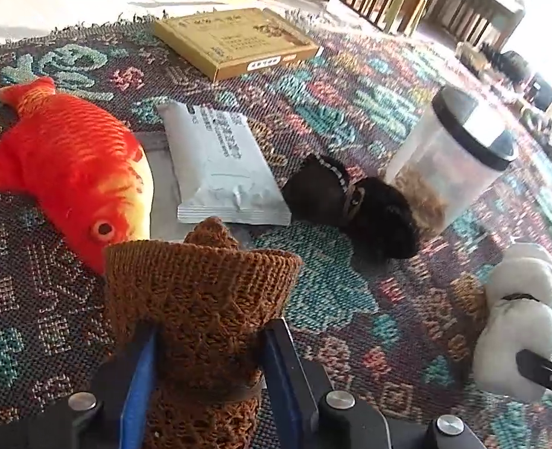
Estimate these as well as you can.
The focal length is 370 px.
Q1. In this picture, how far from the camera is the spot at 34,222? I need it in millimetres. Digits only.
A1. 218

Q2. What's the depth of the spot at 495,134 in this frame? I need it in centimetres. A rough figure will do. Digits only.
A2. 27

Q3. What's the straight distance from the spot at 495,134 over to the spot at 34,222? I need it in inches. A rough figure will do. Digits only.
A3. 14

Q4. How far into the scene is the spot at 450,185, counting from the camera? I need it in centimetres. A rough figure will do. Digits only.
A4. 29

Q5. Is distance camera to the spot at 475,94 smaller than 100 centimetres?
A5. yes

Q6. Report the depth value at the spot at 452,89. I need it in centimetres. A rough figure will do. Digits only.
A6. 28

